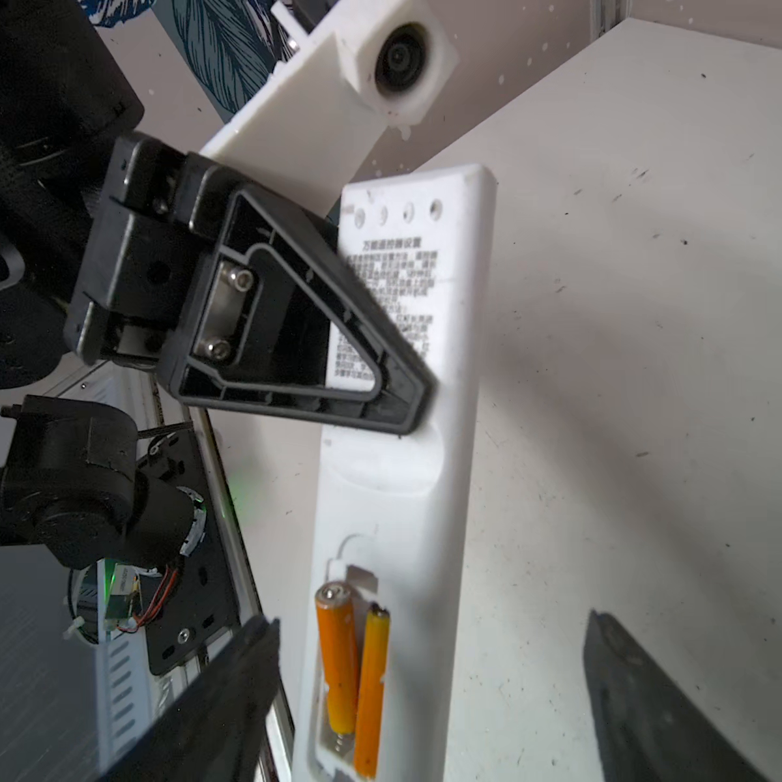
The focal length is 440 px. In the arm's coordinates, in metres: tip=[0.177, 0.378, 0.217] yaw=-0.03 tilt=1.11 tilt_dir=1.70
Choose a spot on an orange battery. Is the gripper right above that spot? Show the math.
Orange battery: pixel (335, 614)
Spot straight below the gripper: (462, 651)
Error right in the picture ~ -0.028 m
Error up in the picture ~ 0.006 m
Picture right, in the arm's axes = (cos(yaw), sin(yaw)) = (cos(-0.03), sin(-0.03)) = (1.000, -0.030)
Picture up, in the arm's axes = (-sin(yaw), cos(yaw)) = (0.030, 1.000)
Move = error right * picture right + error up * picture up = -0.028 * (1.000, -0.030) + 0.006 * (0.030, 1.000) = (-0.028, 0.007) m
Goal = tip + move = (0.177, 0.378) + (-0.028, 0.007) = (0.149, 0.385) m
Distance to move = sqrt((-0.028)**2 + 0.007**2) = 0.029 m
Lined up (within 0.02 m)? 0.029 >= 0.02, so no
